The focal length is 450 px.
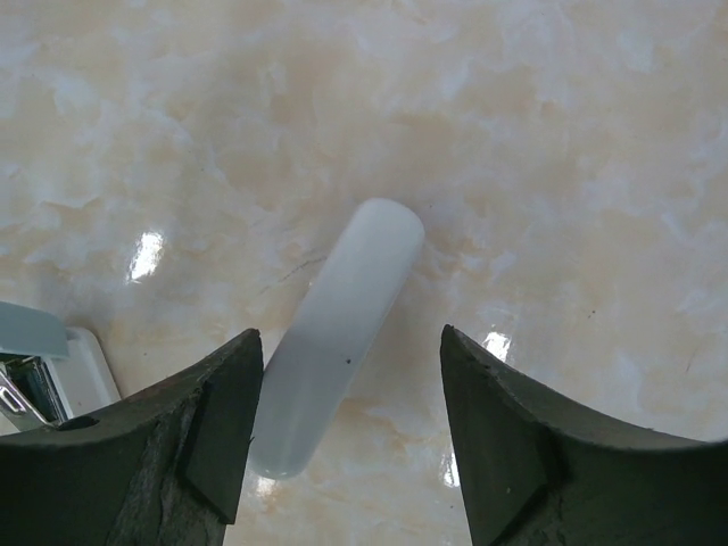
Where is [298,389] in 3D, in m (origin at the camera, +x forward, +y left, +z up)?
(0.145, 0.021, -0.037)

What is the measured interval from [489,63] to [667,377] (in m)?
0.16

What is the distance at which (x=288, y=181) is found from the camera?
0.649ft

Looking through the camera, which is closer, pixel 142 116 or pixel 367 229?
pixel 367 229

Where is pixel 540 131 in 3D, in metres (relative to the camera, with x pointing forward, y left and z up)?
(0.195, -0.078, 0.064)

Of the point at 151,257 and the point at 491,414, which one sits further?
the point at 151,257

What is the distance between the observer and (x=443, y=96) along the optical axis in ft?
0.64

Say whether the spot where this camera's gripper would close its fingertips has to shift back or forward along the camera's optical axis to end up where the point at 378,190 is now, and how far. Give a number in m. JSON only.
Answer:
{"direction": "forward", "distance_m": 0.048}

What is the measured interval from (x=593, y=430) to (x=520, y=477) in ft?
0.06

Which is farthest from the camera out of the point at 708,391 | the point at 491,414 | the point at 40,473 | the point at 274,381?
the point at 708,391

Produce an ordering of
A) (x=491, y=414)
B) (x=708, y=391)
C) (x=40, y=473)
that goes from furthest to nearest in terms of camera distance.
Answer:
(x=708, y=391), (x=491, y=414), (x=40, y=473)

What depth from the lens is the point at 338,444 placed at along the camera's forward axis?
19.7 centimetres

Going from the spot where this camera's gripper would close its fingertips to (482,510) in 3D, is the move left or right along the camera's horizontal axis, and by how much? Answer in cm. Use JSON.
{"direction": "right", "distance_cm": 3.1}

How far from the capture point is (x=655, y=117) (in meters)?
0.19

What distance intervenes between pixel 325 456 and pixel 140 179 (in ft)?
0.49

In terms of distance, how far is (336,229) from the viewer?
0.20 m

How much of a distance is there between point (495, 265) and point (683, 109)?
4.24 inches

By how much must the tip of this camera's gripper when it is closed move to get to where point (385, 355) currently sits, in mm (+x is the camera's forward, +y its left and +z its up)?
(47, -13, -14)

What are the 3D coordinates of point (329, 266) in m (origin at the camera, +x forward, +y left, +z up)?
(0.154, 0.012, 0.003)

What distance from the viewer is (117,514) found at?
6.0cm

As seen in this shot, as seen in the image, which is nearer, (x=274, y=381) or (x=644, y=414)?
(x=274, y=381)

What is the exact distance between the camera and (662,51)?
0.19m

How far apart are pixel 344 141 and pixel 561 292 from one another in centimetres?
11.7

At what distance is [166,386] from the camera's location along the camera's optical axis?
94mm

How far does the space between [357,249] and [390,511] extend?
0.12m

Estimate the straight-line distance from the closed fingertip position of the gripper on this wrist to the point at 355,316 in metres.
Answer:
0.007

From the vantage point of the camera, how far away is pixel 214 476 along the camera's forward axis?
97mm
